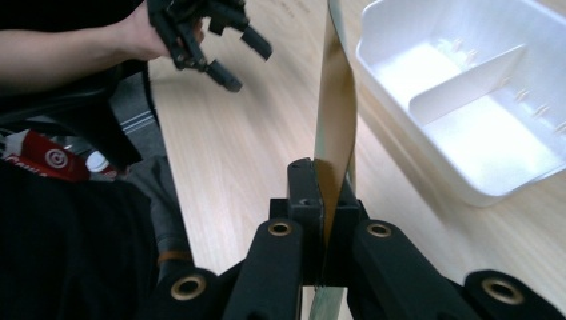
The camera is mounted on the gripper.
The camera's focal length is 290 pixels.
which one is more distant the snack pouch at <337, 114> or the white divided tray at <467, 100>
the white divided tray

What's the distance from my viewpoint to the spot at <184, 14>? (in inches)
12.1 inches

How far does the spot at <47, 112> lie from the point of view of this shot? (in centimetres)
43.9 centimetres

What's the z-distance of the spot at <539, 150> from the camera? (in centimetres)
29.1 centimetres

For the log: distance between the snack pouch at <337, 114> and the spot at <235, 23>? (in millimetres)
294 millimetres

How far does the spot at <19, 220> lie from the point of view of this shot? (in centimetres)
32.2 centimetres

